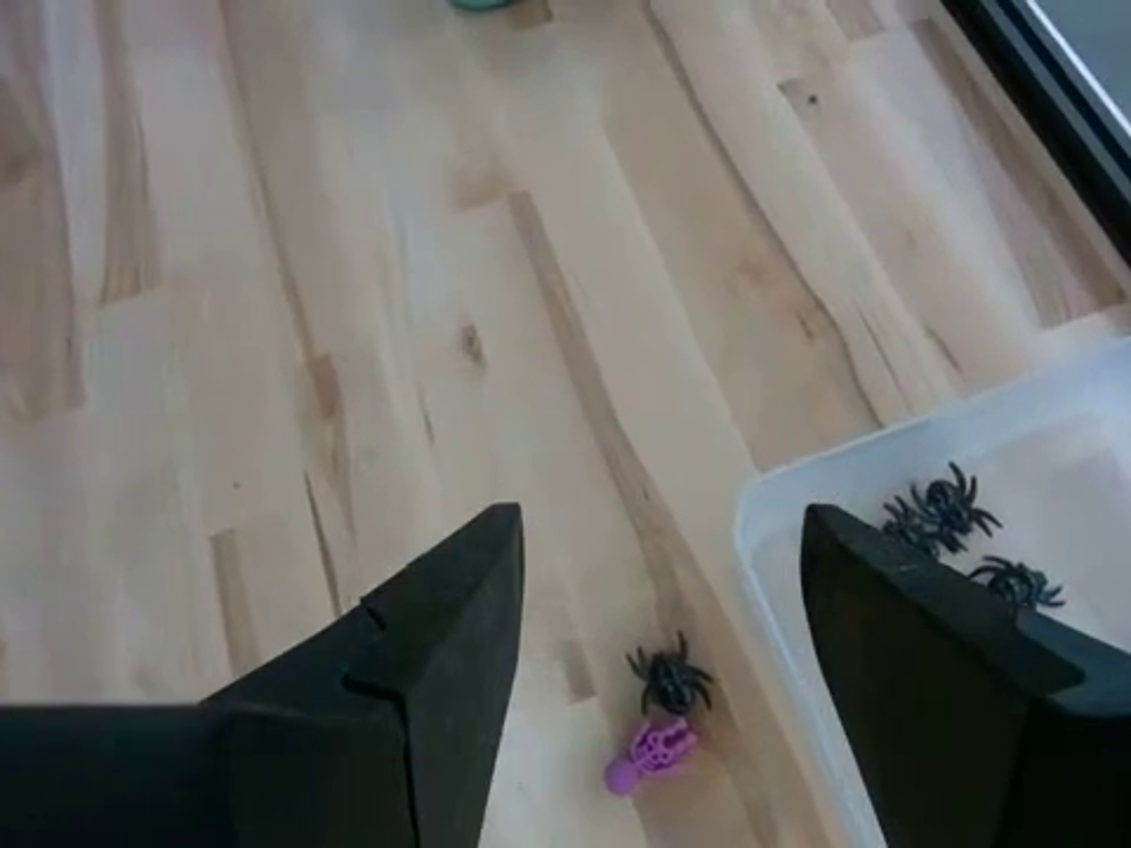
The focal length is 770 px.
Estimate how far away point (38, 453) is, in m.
0.330
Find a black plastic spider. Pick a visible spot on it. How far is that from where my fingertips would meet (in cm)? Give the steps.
Where the fingertips would meet: pixel (677, 549), depth ~ 10.9 cm
Black plastic spider: pixel (672, 679), depth ~ 27.5 cm
Forward = object depth - fingertip depth = 27.5 - 10.9 = 16.6 cm
Right of the fingertips ~ 1.5 cm
Down from the fingertips ~ 7.6 cm
Total distance = sqrt(forward**2 + right**2 + down**2) = sqrt(16.6**2 + 1.5**2 + 7.6**2) = 18.3 cm
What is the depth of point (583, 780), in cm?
26.9
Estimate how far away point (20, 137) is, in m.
0.393
